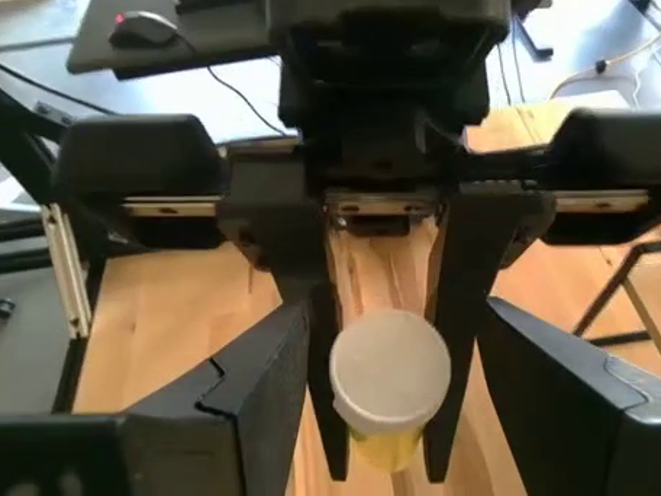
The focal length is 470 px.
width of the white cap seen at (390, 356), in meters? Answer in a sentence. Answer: The width across the white cap seen at (390, 356) works out to 0.027 meters.
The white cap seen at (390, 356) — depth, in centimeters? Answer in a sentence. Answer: From the viewpoint of this photo, the white cap seen at (390, 356) is 10.5 centimeters away.
